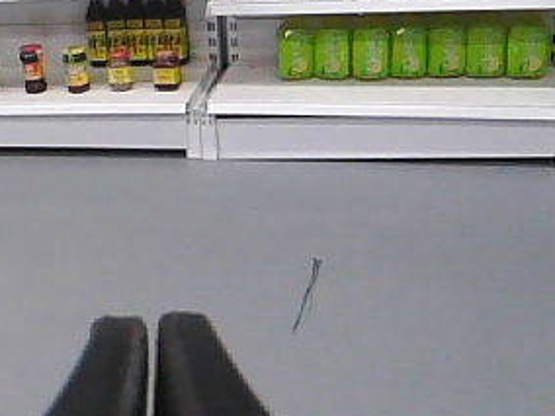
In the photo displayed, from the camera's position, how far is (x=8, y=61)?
2.924m

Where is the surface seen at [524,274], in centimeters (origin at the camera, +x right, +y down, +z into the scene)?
(47.7, 12.8, 201.0)

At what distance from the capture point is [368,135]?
2490 mm

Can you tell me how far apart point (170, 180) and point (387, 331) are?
843 millimetres

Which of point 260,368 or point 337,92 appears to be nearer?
point 260,368

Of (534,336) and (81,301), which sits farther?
(81,301)

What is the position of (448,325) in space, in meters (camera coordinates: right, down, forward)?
(0.305, 0.212, 1.850)

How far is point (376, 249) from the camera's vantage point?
6.939ft

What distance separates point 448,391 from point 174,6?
1466 mm

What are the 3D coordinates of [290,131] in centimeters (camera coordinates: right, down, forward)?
(3.0, -19.6, 251.2)

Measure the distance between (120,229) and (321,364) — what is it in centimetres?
69.3

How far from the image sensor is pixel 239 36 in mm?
2821

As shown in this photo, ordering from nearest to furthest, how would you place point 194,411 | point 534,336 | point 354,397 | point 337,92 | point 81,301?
1. point 194,411
2. point 354,397
3. point 534,336
4. point 81,301
5. point 337,92

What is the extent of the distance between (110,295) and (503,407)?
777 mm

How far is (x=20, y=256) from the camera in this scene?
6.946 feet

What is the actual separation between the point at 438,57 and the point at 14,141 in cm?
116.5

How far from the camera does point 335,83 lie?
2624 mm

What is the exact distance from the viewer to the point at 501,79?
259.0cm

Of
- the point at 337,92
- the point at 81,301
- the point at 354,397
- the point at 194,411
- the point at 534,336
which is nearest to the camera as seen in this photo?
the point at 194,411

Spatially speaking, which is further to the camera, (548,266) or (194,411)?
(548,266)

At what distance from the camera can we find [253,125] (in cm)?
252.1

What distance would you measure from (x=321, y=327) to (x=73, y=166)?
101.0 cm

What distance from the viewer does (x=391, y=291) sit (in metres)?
1.960
